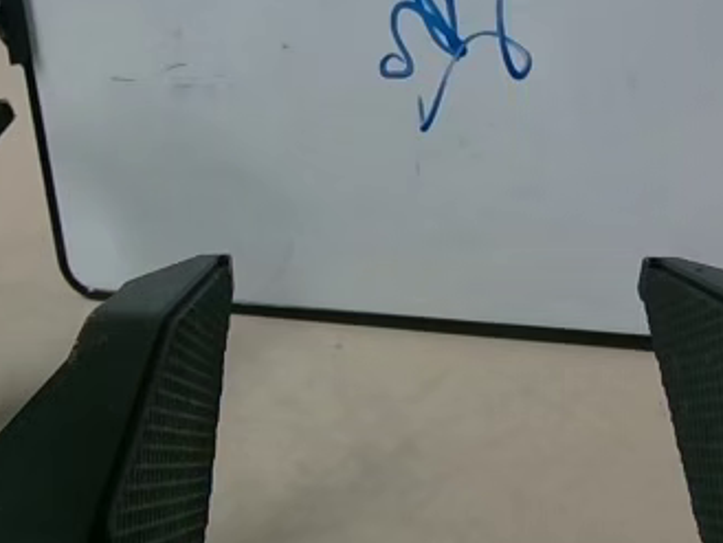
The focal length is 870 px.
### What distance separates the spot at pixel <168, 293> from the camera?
8 cm

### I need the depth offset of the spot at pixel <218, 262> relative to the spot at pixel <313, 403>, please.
-17 cm

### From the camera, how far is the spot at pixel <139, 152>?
30 cm

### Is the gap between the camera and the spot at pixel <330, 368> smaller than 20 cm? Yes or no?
no

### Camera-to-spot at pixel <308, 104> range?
27 cm

